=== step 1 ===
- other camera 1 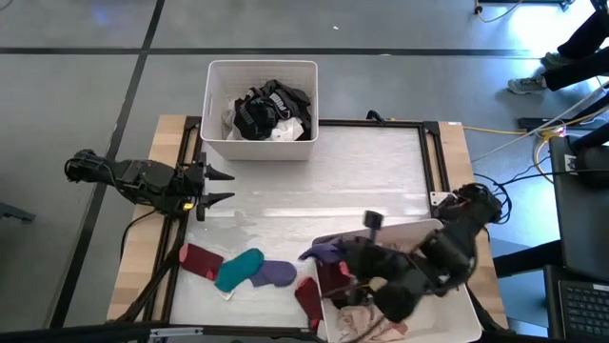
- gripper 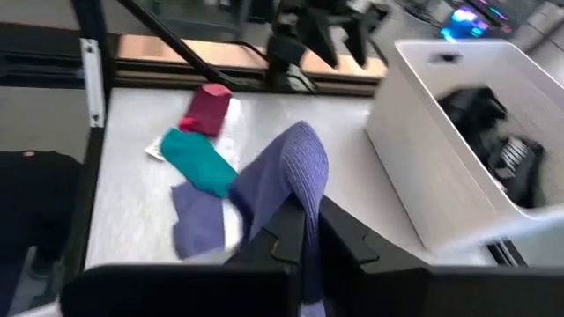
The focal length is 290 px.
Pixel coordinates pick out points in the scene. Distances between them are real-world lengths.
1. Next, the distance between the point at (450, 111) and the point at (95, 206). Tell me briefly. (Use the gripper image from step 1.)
The distance is about 60.7 cm.
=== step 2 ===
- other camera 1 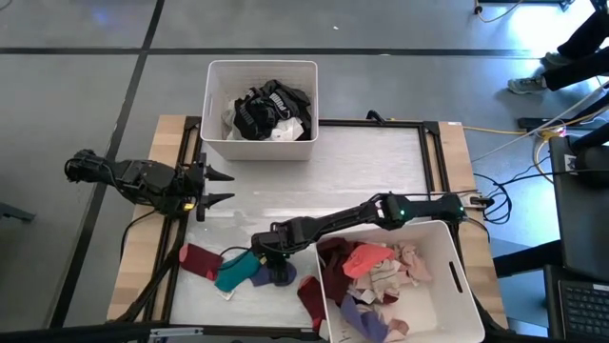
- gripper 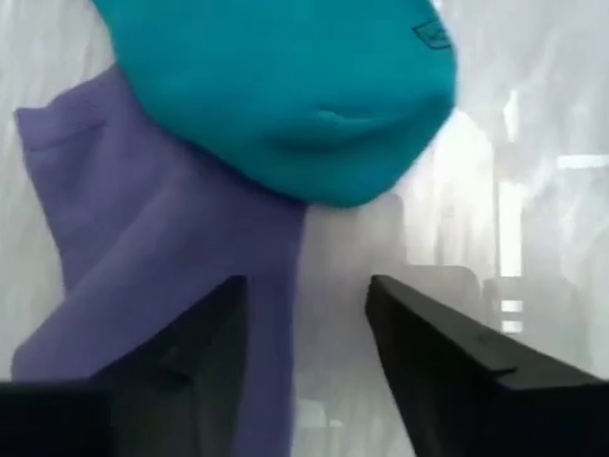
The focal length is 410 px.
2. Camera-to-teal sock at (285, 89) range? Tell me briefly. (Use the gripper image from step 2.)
It's roughly 9.5 cm from the lens.
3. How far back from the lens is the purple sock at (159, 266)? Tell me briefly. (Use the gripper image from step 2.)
Estimated at 10.7 cm.
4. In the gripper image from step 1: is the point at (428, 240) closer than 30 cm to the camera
No.
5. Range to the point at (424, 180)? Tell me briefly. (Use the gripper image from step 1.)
Maybe 51.5 cm.
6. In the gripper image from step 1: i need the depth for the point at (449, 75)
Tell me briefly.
63.5 cm or so.
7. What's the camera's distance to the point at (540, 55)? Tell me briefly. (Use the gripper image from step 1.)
Approximately 250.7 cm.
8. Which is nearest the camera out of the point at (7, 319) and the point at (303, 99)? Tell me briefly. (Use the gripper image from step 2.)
The point at (303, 99) is closer to the camera.
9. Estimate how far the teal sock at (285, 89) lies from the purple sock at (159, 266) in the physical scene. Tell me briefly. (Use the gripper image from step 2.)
About 5.6 cm apart.
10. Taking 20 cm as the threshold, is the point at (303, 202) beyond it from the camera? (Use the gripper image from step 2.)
No.
